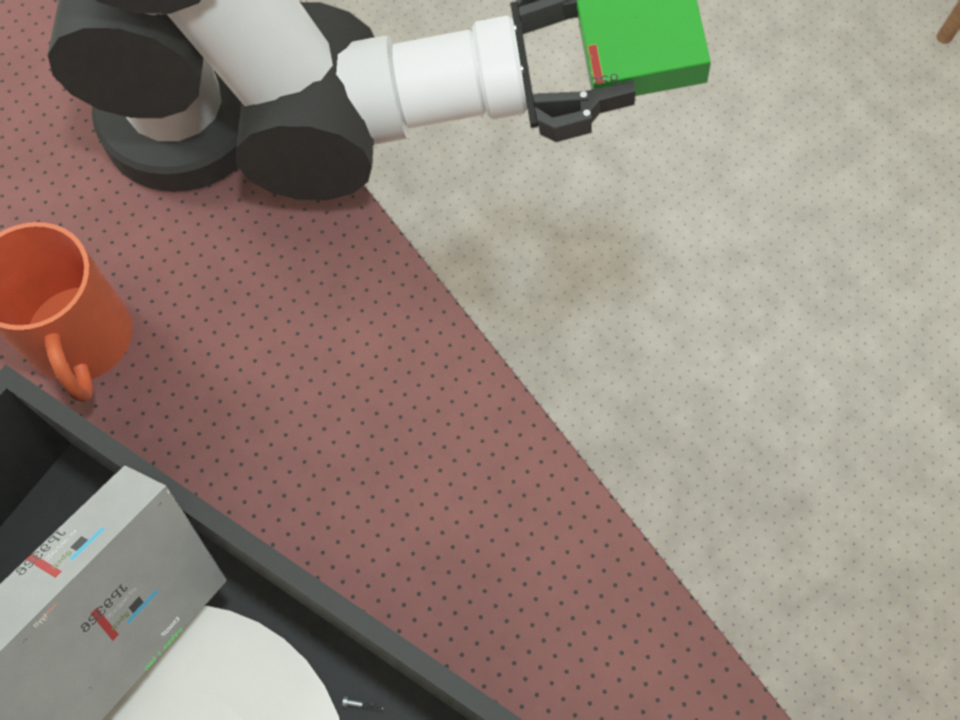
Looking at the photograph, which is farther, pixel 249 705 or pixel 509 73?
pixel 509 73

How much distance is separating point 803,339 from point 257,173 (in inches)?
41.66

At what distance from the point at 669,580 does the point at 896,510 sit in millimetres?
893

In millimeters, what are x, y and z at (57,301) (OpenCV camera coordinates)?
(-330, -46, 799)

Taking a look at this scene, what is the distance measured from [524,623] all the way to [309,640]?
0.492 feet

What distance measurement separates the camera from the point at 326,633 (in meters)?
0.71

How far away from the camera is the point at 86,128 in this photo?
864mm

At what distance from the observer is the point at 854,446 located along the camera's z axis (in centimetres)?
152.2

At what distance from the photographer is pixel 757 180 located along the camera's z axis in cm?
169.3

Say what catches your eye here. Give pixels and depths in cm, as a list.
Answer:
- bolt (360,704): 68.6 cm
- box (644,43): 74.6 cm

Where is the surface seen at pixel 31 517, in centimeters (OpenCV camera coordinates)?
(-32.3, 11.3, 73.6)

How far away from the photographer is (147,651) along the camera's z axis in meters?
0.62

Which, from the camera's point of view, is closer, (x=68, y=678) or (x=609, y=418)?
(x=68, y=678)

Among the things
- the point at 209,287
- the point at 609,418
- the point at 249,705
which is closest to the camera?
the point at 249,705

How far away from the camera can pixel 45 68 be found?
88.6 centimetres

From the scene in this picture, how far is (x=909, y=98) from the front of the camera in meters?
1.76

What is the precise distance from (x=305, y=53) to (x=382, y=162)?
38.60 inches

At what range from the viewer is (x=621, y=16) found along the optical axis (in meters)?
0.75
